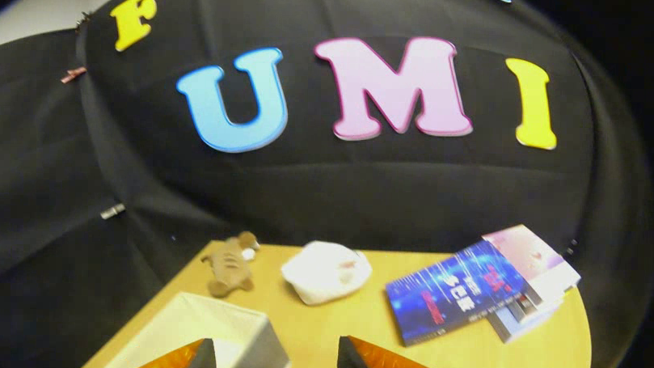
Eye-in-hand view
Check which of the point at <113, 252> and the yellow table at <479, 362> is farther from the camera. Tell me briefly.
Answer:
The point at <113, 252> is further away.
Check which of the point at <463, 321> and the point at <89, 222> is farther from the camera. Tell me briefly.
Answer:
The point at <89, 222> is further away.
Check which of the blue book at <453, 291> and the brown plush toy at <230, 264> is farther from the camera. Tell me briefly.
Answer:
The brown plush toy is further away.
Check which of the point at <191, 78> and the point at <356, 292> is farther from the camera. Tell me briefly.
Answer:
The point at <191, 78> is further away.
